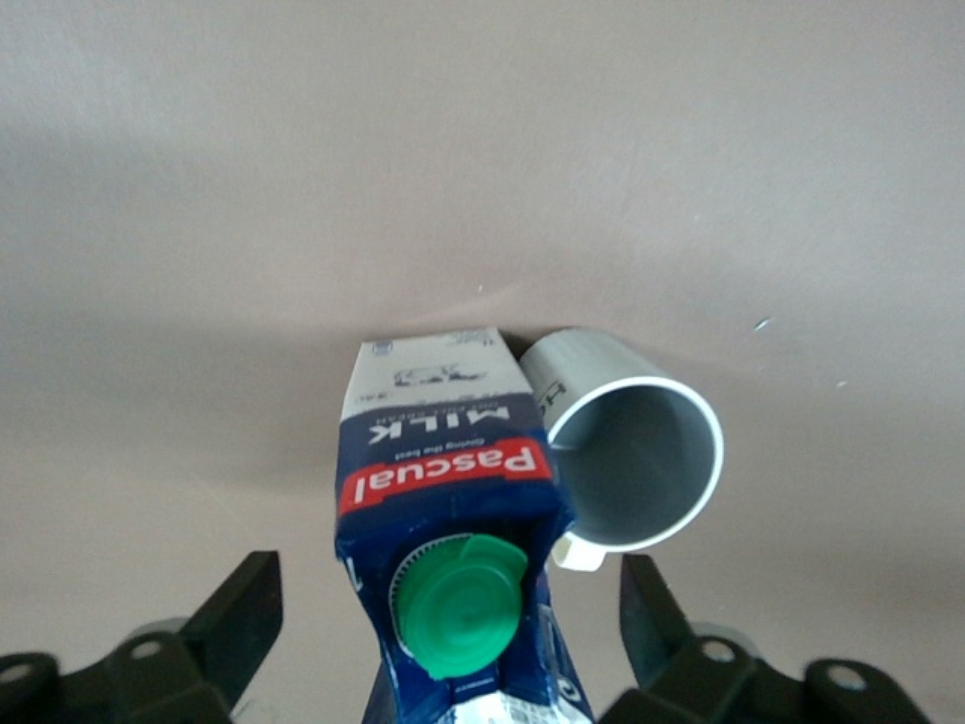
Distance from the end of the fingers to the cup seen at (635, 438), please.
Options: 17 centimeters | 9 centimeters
17 centimeters
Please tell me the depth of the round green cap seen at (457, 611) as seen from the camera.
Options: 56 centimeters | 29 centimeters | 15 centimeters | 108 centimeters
15 centimeters
